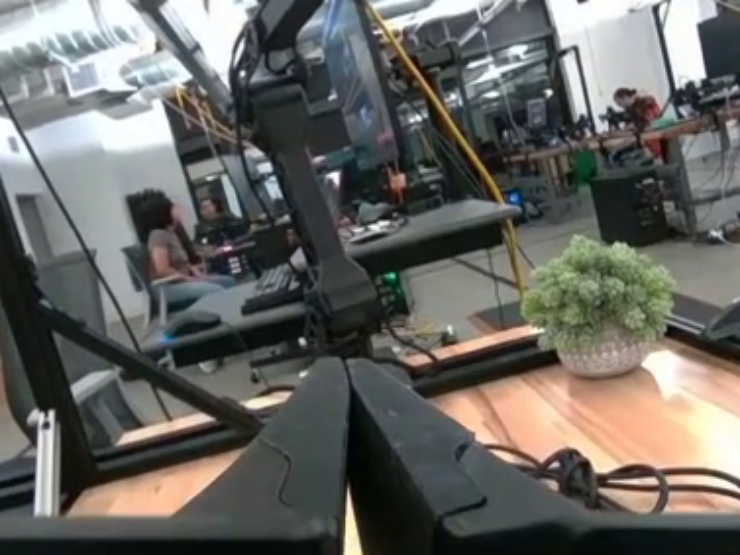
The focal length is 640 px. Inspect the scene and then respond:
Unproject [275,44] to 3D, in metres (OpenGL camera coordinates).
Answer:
(-0.104, 0.254, -0.683)

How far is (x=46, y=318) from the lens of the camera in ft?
2.37

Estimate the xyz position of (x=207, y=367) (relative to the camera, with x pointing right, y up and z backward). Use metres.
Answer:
(-0.316, -0.175, -1.204)

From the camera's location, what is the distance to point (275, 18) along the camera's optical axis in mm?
631

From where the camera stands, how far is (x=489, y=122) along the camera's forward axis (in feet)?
17.85

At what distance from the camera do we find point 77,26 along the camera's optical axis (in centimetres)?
413.2

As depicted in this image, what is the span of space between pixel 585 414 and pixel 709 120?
4389 mm

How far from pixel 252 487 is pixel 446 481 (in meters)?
0.02

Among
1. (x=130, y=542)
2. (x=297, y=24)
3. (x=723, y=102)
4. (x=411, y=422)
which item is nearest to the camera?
(x=130, y=542)

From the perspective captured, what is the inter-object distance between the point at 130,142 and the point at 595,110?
12.469 feet

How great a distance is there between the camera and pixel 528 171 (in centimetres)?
543.4

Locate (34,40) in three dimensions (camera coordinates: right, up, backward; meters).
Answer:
(-2.308, 1.640, -4.096)

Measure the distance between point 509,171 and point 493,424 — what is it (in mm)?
4962

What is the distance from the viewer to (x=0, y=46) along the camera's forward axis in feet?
13.24

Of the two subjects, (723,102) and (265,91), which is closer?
(265,91)

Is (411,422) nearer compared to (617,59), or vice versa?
(411,422)

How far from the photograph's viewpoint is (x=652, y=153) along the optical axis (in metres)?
4.77

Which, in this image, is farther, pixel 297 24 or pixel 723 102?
pixel 723 102

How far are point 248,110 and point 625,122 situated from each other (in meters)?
4.84

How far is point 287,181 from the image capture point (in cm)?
75.0

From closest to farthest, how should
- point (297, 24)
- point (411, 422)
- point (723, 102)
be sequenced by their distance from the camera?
1. point (411, 422)
2. point (297, 24)
3. point (723, 102)

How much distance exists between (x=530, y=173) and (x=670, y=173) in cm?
110.3

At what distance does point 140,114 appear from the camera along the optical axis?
16.594ft
